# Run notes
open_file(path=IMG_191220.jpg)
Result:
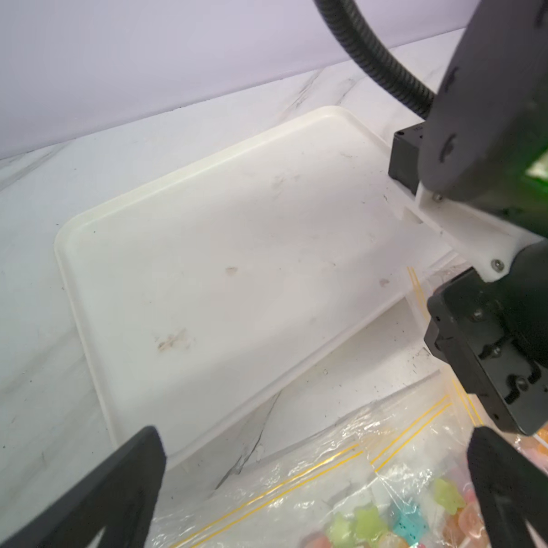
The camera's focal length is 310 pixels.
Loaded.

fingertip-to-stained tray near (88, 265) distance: 32.1 centimeters
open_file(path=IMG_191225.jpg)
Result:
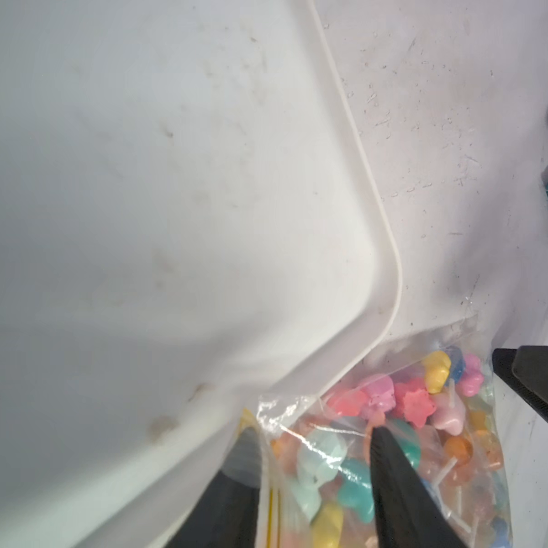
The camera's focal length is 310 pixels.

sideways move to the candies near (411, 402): right: 4.6 centimeters
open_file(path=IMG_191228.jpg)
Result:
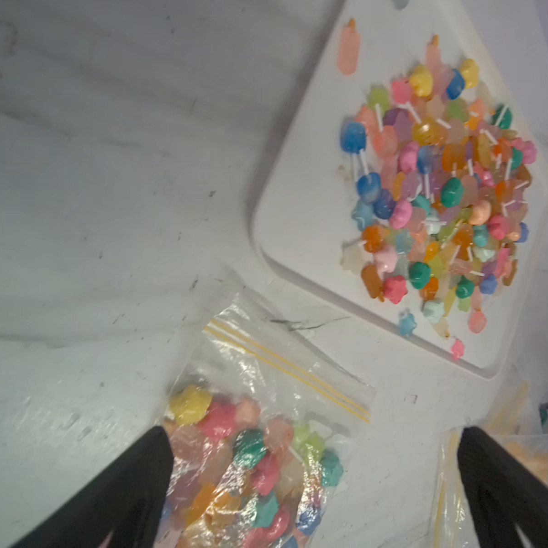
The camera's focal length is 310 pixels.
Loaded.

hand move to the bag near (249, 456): left: 4.8 centimeters, down: 11.3 centimeters, forward: 7.1 centimeters
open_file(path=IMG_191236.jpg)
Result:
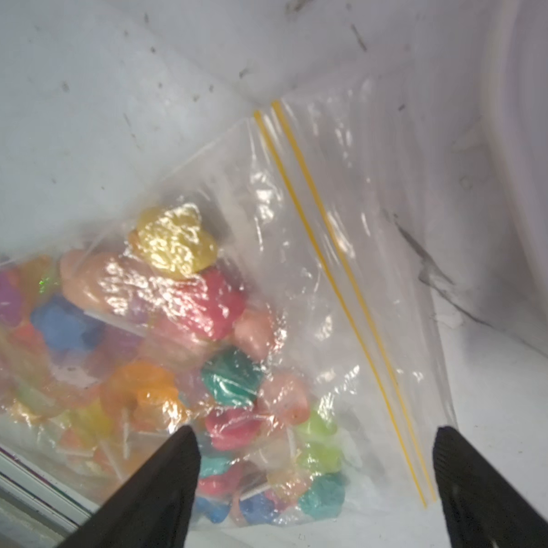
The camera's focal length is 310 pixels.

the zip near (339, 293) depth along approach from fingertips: 2.6 centimeters
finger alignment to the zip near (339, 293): right: 0.6 centimeters, up: 3.5 centimeters
